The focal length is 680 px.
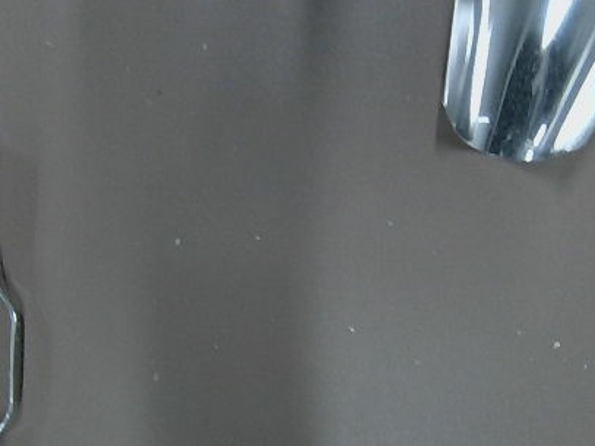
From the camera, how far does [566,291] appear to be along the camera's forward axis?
0.347 m

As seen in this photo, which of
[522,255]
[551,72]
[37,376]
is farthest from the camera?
[37,376]

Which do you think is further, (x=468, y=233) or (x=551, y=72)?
(x=468, y=233)

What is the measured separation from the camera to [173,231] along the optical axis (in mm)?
363

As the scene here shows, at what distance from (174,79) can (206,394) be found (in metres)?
0.170

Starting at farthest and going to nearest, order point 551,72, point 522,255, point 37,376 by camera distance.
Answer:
point 37,376 → point 522,255 → point 551,72

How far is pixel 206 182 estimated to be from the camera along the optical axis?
0.361m

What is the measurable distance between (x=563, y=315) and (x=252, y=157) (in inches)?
7.08

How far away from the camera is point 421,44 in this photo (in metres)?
0.351

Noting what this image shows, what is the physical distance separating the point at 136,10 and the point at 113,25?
1.5 centimetres

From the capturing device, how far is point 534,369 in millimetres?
349

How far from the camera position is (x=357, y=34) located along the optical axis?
1.160 feet

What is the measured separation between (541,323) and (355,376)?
0.099 metres

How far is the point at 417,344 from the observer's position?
0.353 meters

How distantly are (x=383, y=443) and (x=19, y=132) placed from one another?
0.259m

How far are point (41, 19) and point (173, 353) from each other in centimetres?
19.5

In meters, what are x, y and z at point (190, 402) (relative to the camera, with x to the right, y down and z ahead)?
(-0.058, 0.098, 0.364)

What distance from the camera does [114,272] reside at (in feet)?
1.201

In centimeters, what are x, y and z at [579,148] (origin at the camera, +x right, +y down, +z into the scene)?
(14.2, -3.7, 34.5)

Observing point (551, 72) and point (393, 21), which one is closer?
point (551, 72)

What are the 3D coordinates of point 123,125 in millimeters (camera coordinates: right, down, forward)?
(-94, -53, 365)

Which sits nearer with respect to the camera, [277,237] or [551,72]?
[551,72]

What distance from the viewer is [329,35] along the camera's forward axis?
1.164 feet
